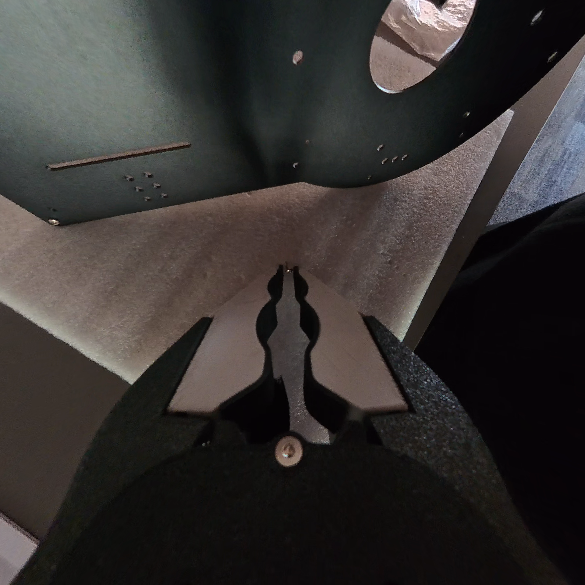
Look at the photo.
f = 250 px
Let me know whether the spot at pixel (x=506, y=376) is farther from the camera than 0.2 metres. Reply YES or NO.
NO.
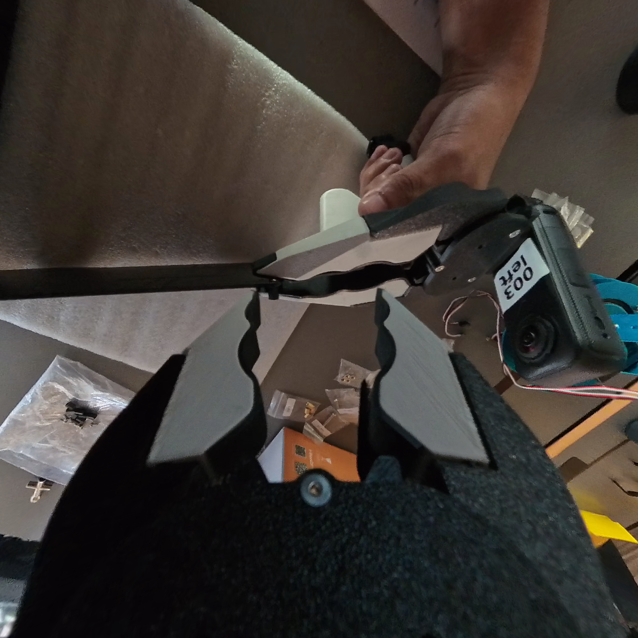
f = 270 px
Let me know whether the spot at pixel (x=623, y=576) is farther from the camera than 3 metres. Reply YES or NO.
NO.
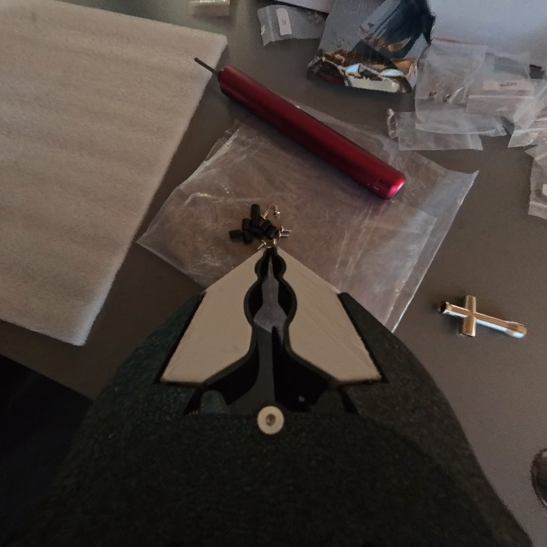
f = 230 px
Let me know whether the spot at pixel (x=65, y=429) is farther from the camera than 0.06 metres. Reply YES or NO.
YES.
